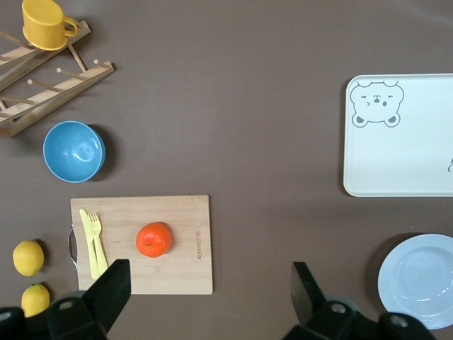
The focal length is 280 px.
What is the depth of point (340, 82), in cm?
60.1
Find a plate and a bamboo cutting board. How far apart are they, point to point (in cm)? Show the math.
Plate: at (398, 120), depth ≈ 59.9 cm
Bamboo cutting board: at (182, 270), depth ≈ 64.9 cm
Gap in the image plane ≈ 59.5 cm
Depth gap = 64.9 - 59.9 = 5.0 cm
Straight-line distance = sqrt(gap in the image plane^2 + depth gap^2) = sqrt(59.5^2 + 5.0^2) = 59.7 cm
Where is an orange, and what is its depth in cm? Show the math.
Position in the image: (154, 240)
Edges: (141, 253), (166, 227)
Span in the image = sqrt((166 - 141)^2 + (253 - 227)^2) = 36 px
Actual span ≈ 7.5 cm
Distance from the camera = focal length * actual span / span in the image = 280 * 7.5 / 36 = 58.3 cm
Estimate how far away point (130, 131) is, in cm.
63.5
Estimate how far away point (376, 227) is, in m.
0.626
